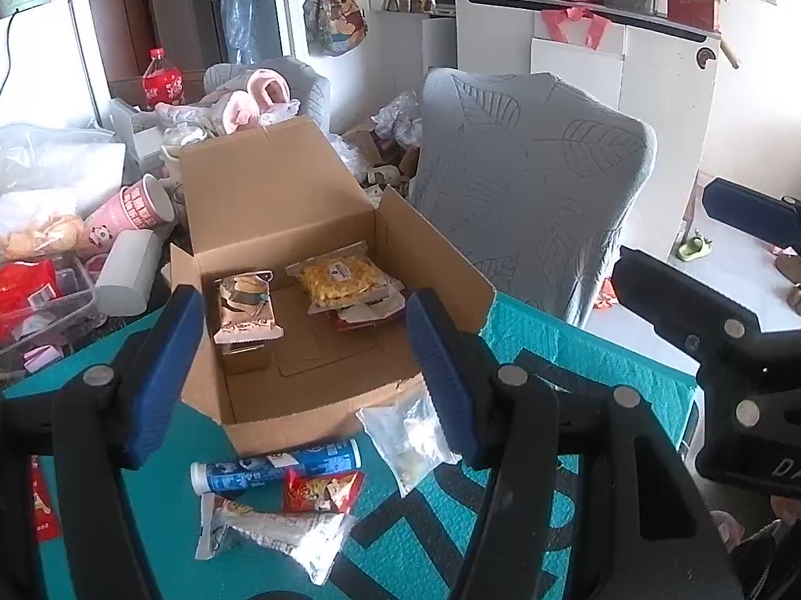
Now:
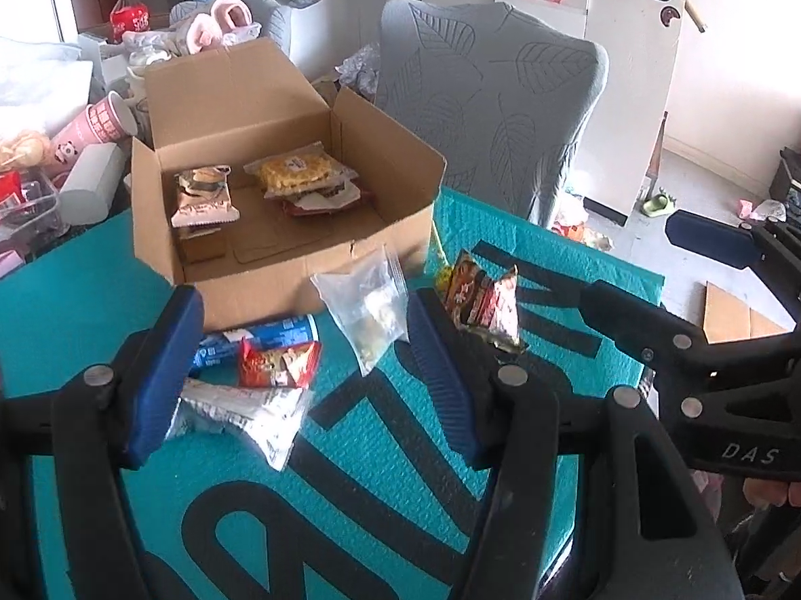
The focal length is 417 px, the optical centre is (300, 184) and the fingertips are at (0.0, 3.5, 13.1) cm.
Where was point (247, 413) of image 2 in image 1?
[292, 541]
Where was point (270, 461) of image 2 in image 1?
[312, 578]
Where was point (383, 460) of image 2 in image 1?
[416, 574]
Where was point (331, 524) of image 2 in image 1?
out of view
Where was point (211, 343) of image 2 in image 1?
[257, 468]
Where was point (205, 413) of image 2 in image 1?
[252, 540]
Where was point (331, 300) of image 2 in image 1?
[376, 433]
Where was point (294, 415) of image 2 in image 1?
[336, 537]
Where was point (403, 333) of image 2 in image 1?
[443, 460]
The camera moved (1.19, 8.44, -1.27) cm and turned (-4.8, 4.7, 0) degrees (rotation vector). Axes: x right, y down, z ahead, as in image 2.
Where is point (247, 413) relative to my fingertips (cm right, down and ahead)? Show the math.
In image 1: (292, 541)
Lens distortion: too large to triangulate
Depth by eye ≈ 25.3 cm
Right of the camera ≈ -3.7 cm
Down from the camera ≈ 15.7 cm
From the fingertips = (right, down, depth) − fingertips = (-3.7, 15.7, 25.3) − (0.0, 3.5, 13.1) = (-3.7, 12.2, 12.2) cm
Is that point where the fingertips would close? no
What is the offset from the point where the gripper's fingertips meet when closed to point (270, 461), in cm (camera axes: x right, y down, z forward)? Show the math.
In image 1: (312, 578)
Lens distortion: too large to triangulate
Depth by eye ≈ 24.0 cm
Right of the camera ≈ -2.1 cm
Down from the camera ≈ 19.0 cm
From the fingertips = (right, down, depth) − fingertips = (-2.1, 19.0, 24.0) − (0.0, 3.5, 13.1) = (-2.1, 15.5, 10.9) cm
Is that point where the fingertips would close? no
